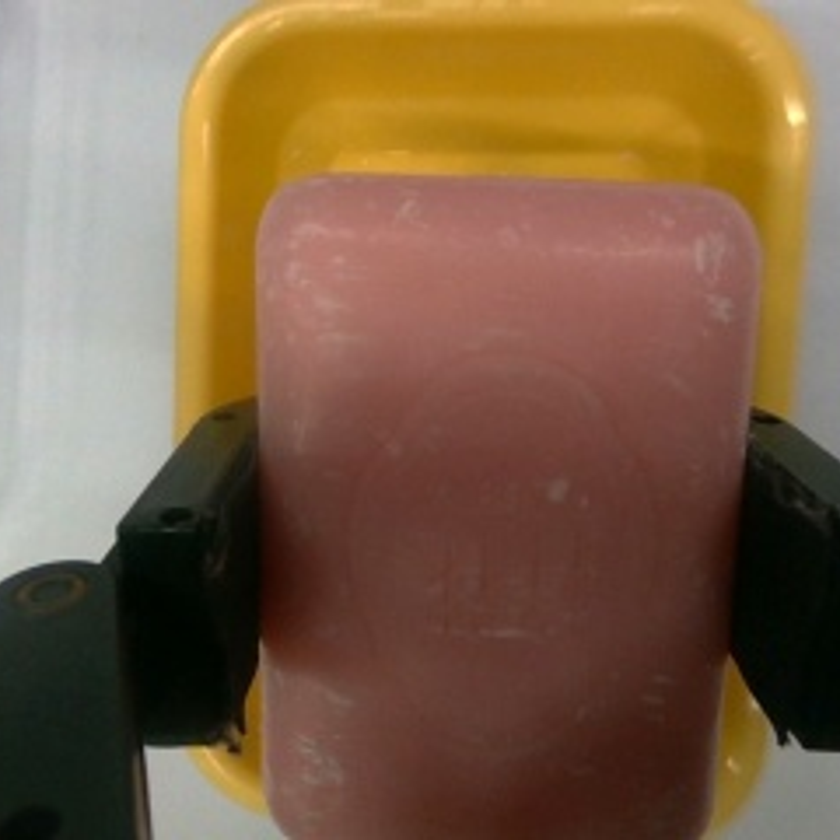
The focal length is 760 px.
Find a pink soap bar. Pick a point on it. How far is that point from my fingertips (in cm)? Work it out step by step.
Where the fingertips would meet: pixel (468, 463), depth ~ 11.2 cm
Pink soap bar: pixel (509, 320), depth ~ 6.5 cm
Forward = object depth - fingertip depth = 6.5 - 11.2 = -4.7 cm
Right of the fingertips ~ 0.0 cm
Down from the fingertips ~ -1.5 cm
Distance = sqrt(forward**2 + right**2 + down**2) = sqrt((-4.7)**2 + 0.0**2 + (-1.5)**2) = 4.9 cm
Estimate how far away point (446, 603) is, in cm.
6.9
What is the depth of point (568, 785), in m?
0.072
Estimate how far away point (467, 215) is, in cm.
6.7
